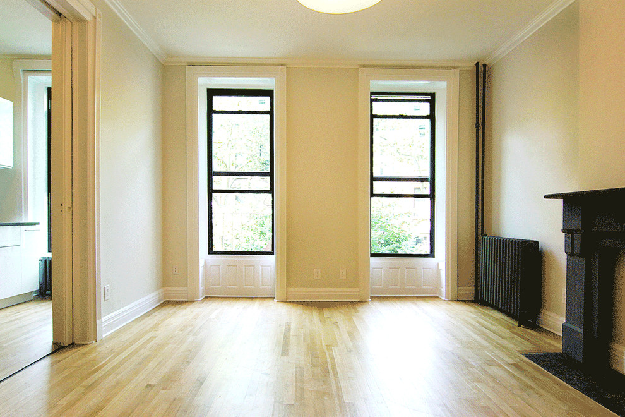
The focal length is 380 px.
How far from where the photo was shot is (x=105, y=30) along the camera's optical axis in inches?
128

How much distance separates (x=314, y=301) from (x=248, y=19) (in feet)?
10.5

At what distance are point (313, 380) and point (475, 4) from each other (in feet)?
11.1

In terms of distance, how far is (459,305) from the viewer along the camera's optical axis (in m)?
4.47

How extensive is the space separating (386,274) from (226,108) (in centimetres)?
308

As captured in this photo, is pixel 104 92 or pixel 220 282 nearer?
pixel 104 92

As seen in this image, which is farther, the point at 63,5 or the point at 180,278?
the point at 180,278

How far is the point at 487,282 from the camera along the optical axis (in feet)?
13.9

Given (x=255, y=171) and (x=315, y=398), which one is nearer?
(x=315, y=398)

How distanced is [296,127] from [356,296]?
2.23 m

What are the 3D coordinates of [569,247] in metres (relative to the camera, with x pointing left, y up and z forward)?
(-1.88, -0.28, 2.76)

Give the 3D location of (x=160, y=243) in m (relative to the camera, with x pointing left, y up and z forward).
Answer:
(1.85, -0.43, 4.57)

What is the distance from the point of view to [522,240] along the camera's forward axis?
364 centimetres

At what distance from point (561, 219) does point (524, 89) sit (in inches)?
57.7

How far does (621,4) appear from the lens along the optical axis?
240cm

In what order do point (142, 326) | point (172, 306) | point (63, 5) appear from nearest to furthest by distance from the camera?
point (63, 5)
point (142, 326)
point (172, 306)

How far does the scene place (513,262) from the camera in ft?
12.1

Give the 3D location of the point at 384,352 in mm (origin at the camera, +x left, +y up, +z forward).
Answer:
(-556, -1104, 2893)

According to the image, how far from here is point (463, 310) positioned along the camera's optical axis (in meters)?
4.23

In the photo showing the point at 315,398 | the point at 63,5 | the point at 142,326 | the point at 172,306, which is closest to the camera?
the point at 315,398

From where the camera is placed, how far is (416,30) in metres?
3.86

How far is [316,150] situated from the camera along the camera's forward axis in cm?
470

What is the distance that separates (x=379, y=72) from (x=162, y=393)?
4096mm
